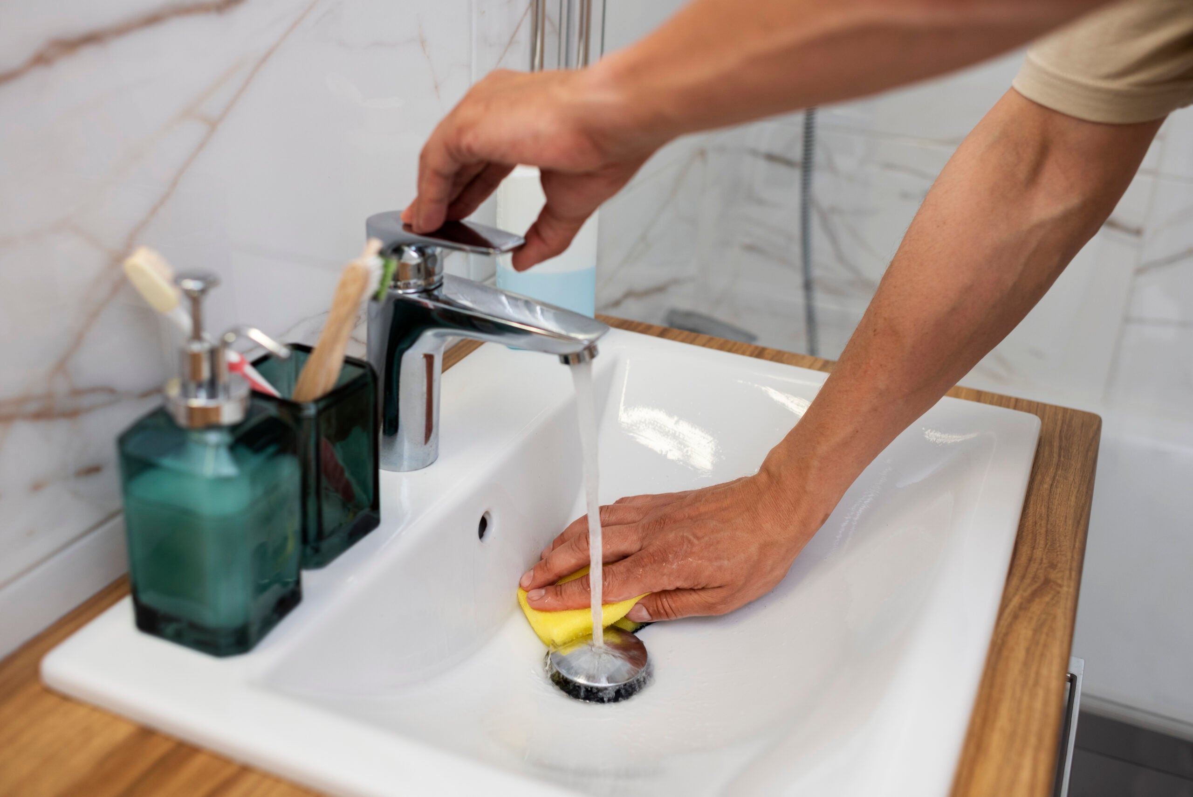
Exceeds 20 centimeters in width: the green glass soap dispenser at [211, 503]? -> no
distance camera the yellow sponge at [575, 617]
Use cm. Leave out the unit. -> 83.9
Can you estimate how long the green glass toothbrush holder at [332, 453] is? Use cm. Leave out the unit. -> 10.0
